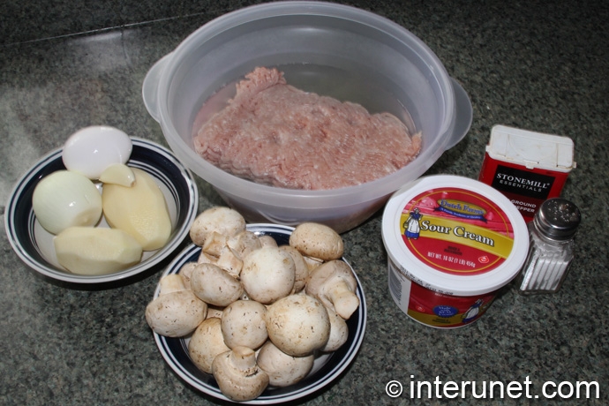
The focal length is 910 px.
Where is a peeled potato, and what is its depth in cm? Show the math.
Position in the image: (96, 250)
Opposite edges: (55, 248), (141, 252)
Size in the image = √((141 − 55)² + (252 − 248)²) = 86 px
Real size ≈ 6.9 cm
Distance = focal length × real size ÷ size in the image = 910 × 6.9 ÷ 86 = 73.0 cm
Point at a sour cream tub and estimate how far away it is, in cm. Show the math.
Position in the image: (451, 249)
Opposite edges: (428, 325), (470, 180)
Size in the image = √((470 − 428)² + (325 − 180)²) = 151 px
Real size ≈ 11.9 cm
Distance = focal length × real size ÷ size in the image = 910 × 11.9 ÷ 151 = 71.7 cm
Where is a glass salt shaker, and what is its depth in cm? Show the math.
Position in the image: (549, 247)
Opposite edges: (535, 292), (564, 199)
Size in the image = √((564 − 535)² + (292 − 199)²) = 97 px
Real size ≈ 8.0 cm
Distance = focal length × real size ÷ size in the image = 910 × 8.0 ÷ 97 = 75.1 cm
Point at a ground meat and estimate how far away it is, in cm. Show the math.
Position in the image: (302, 137)
Opposite edges: (201, 126), (418, 151)
Size in the image = √((418 − 201)² + (151 − 126)²) = 218 px
Real size ≈ 19.5 cm
Distance = focal length × real size ÷ size in the image = 910 × 19.5 ÷ 218 = 81.4 cm
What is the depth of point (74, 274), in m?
0.72
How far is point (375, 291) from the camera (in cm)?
78.0
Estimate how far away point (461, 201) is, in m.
0.74
